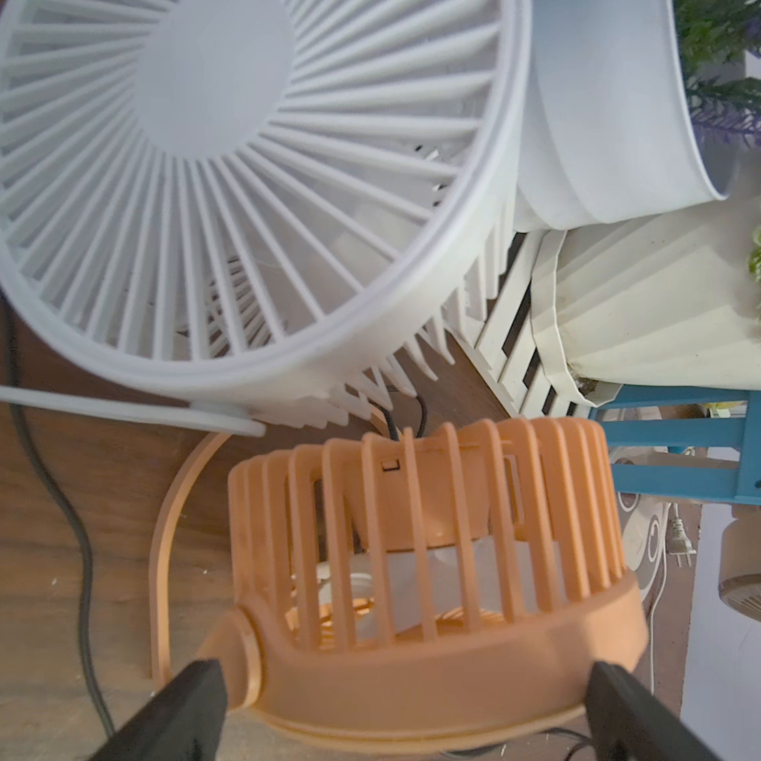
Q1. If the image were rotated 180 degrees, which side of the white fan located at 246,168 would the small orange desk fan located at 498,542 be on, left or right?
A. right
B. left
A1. B

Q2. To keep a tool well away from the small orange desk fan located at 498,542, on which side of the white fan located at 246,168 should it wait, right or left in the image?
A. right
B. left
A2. B

